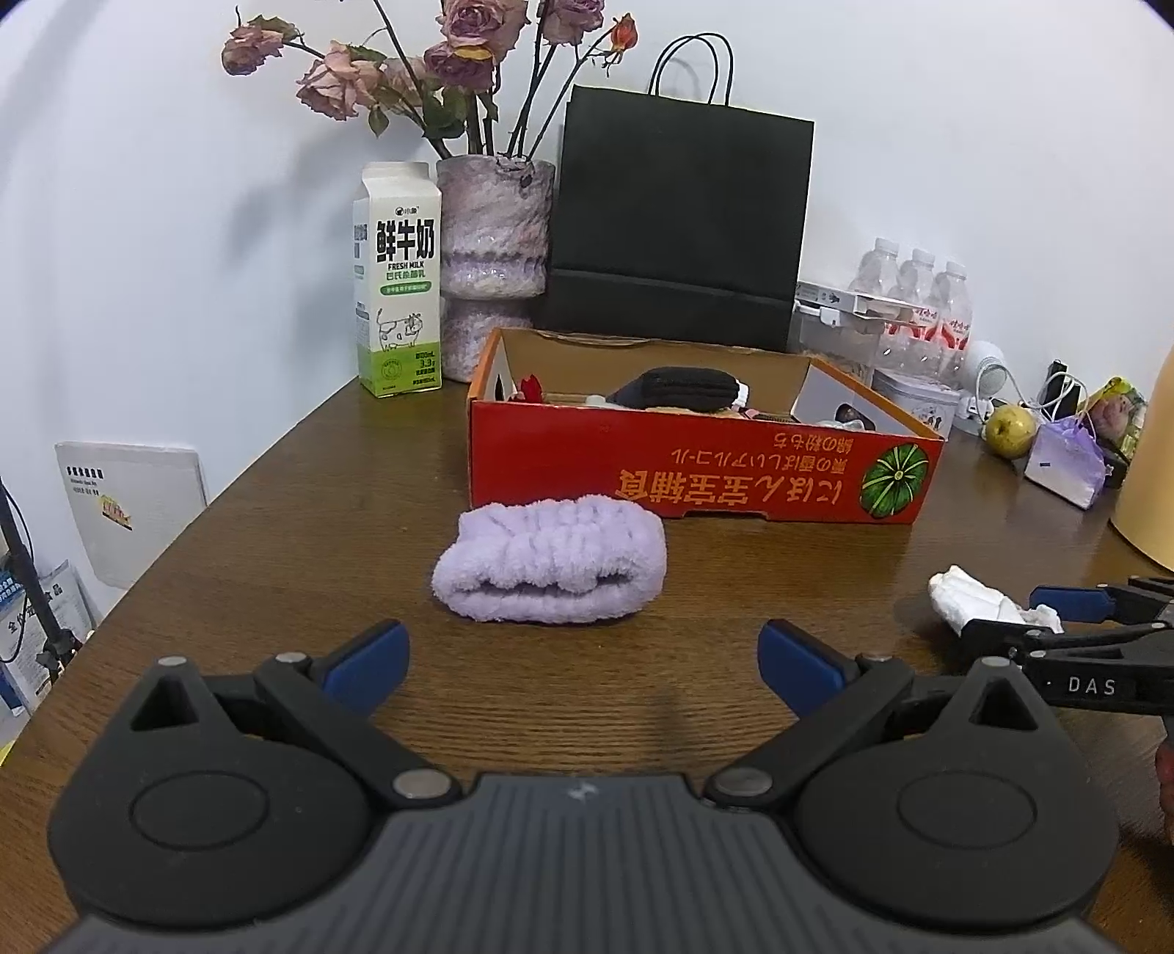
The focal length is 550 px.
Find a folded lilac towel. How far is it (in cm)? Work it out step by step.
Pixel: (551, 569)
Endpoints: (438, 559), (667, 559)
Size in pixels = 667 - 438 = 229 px
True size ≈ 9.9 cm
Distance = focal length * true size / size in pixels = 550 * 9.9 / 229 = 23.8 cm
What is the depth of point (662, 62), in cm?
49.2
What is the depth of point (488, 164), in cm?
44.7
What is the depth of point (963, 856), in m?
0.038
